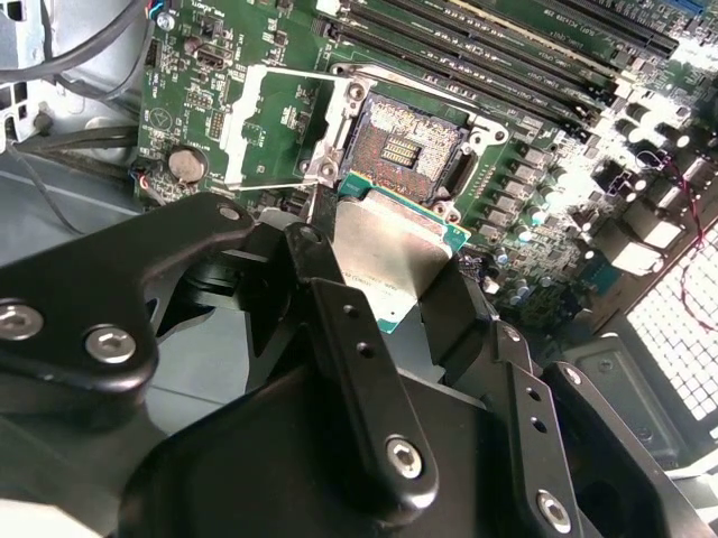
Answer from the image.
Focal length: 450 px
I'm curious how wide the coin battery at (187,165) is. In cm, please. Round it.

2

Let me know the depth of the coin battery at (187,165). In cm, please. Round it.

26

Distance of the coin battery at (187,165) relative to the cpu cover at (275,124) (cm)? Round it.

6

